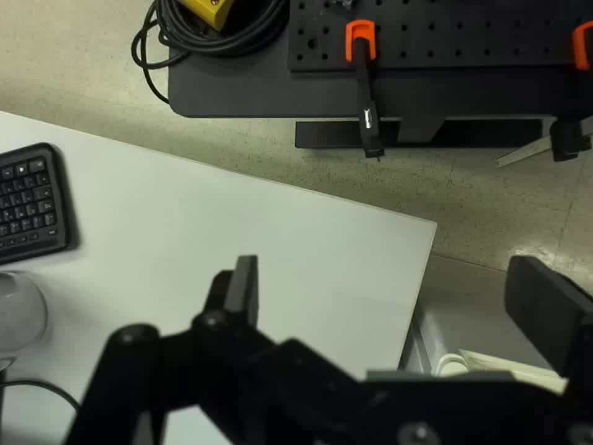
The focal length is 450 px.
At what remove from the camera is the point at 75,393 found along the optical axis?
723 mm

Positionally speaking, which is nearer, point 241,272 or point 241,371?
point 241,371

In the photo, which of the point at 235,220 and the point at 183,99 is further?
the point at 235,220

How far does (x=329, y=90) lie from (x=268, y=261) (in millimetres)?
255

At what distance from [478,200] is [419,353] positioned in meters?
0.87

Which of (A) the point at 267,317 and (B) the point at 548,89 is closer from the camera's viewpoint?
(B) the point at 548,89

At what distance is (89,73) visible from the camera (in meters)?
1.55

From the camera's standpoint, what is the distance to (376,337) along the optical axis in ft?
2.02

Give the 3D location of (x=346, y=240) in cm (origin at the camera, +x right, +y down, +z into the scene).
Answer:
(6.8, 2.5, 62.1)

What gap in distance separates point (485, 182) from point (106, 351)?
1.34 m

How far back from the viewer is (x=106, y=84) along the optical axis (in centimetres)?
154.0

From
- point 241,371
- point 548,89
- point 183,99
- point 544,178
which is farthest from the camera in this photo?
point 544,178

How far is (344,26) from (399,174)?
900 millimetres

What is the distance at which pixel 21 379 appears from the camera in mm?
734

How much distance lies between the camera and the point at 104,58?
60.50 inches

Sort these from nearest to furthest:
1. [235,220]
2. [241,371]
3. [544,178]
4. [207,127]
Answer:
1. [241,371]
2. [235,220]
3. [544,178]
4. [207,127]

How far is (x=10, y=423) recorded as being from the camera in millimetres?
752

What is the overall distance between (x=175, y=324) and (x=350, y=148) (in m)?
0.80

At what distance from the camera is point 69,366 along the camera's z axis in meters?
0.72

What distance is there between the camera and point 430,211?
1328 millimetres

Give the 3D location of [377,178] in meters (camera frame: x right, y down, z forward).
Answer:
(0.242, -0.131, 1.359)

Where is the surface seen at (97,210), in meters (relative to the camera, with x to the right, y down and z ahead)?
(-0.308, -0.019, 0.702)

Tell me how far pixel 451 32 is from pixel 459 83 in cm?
5.1
